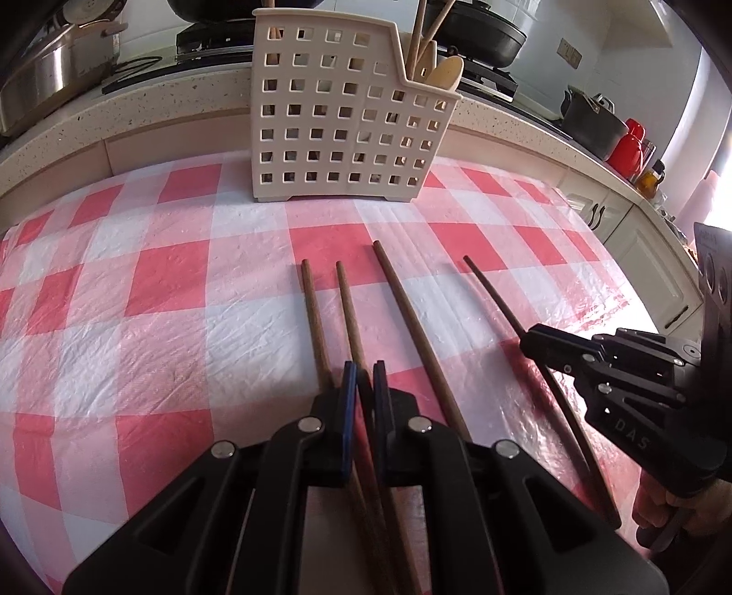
Measured from the camera, pixel [524, 471] is 5.3 cm away.
As the crow flies, pixel [446, 323] to pixel [129, 232] is 24.3 cm.
Measured from the camera, pixel [553, 318] is 19.4 cm away.
The range from the camera to pixel [129, 232] is 15.7 cm.
A string stretched from pixel [153, 349] to pixel [553, 318] would measure 27.8 cm.
